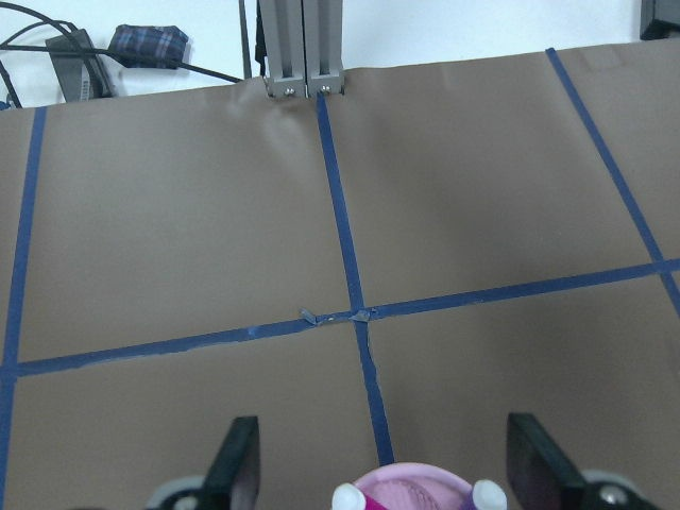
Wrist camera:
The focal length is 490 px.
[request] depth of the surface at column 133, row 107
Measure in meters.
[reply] 0.445 m
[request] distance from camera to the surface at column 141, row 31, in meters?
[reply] 0.525 m
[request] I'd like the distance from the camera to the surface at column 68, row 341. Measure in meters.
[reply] 0.352 m
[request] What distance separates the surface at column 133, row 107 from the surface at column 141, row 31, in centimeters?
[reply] 13.5 cm
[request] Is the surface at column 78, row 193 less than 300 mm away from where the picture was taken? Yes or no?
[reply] no
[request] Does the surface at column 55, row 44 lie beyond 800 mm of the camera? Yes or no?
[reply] no
